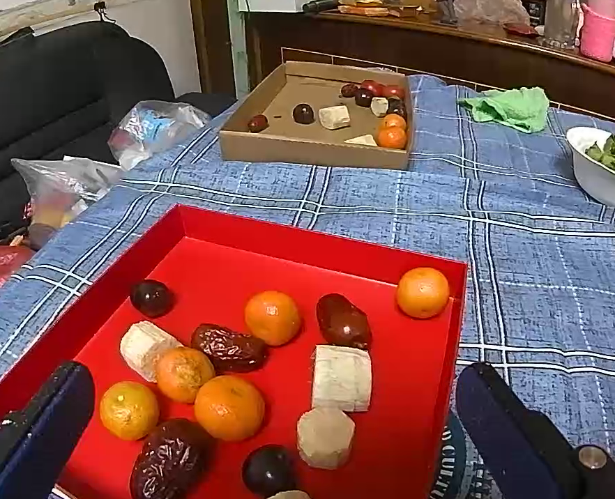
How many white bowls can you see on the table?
There is one white bowl, at the right edge of the view.

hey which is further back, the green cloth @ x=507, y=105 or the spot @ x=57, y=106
The spot @ x=57, y=106

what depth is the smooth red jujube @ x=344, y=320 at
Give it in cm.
25.3 centimeters

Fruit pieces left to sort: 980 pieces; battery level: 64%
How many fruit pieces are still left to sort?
There are 980 pieces left to sort.

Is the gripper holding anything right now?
No, nothing

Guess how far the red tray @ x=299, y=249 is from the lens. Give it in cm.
32.4 centimeters

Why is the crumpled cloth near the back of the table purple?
The crumpled cloth is actually green, not purple.

